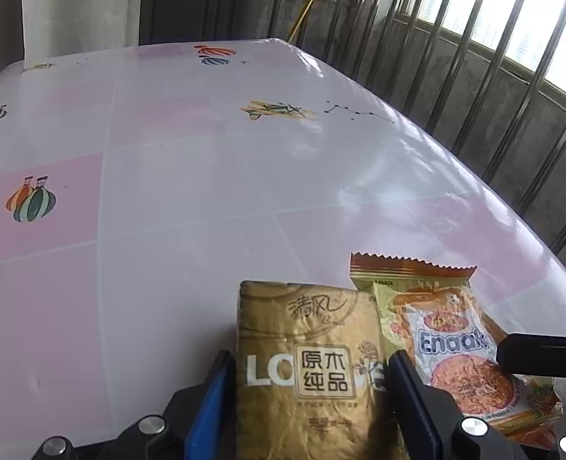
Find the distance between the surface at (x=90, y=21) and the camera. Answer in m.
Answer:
approx. 0.632 meters
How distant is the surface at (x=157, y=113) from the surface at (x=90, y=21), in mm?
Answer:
approx. 649 millimeters
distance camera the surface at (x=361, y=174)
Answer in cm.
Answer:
approx. 25.1 centimeters
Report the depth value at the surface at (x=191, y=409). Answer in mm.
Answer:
approx. 81 millimeters
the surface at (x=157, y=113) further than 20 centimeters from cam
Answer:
yes
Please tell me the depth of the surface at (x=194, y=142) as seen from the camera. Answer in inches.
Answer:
approx. 9.9 inches
